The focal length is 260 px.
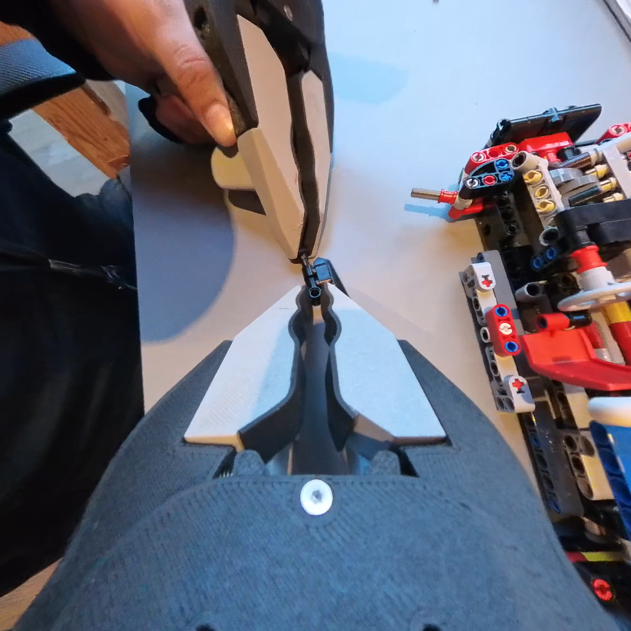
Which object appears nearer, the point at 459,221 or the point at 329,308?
the point at 329,308

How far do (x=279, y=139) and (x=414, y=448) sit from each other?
0.139 meters

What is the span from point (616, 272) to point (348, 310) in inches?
4.16

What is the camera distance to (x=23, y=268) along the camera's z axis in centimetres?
17.2

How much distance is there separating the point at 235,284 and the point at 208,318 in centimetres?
2.7

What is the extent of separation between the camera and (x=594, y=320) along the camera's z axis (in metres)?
0.116

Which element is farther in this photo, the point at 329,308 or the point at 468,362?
the point at 468,362

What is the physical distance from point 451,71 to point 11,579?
0.549 metres

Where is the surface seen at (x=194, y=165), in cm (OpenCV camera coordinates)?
(-9.2, -11.4, 20.2)

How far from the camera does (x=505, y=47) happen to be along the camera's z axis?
0.187 meters

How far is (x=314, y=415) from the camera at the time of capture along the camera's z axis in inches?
5.53

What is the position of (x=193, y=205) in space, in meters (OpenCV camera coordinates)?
(-0.088, -0.079, 0.192)

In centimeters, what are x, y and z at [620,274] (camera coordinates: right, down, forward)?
(11.8, -1.6, 10.2)

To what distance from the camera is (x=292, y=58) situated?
0.144 meters

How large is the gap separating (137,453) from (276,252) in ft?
0.436

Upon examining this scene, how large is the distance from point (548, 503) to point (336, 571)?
130 millimetres

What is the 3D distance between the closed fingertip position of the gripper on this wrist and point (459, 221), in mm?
96

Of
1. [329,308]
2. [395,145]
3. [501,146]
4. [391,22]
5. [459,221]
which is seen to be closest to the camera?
[329,308]

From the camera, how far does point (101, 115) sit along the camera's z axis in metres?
0.797

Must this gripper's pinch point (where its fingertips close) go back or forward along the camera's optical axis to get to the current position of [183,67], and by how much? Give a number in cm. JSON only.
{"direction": "back", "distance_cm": 3.1}

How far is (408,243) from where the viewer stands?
159 mm

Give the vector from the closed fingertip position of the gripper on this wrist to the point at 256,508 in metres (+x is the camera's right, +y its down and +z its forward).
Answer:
(-0.010, 0.049, -0.105)

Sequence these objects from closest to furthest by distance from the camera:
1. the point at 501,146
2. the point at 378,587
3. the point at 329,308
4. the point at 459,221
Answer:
the point at 378,587 → the point at 329,308 → the point at 501,146 → the point at 459,221

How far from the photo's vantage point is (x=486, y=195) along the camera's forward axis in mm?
137

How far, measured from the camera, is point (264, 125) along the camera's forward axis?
0.395 feet

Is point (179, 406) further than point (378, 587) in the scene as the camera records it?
Yes

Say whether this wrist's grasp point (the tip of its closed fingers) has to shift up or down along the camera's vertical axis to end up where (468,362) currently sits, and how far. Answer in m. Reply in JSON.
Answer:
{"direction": "down", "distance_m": 0.038}
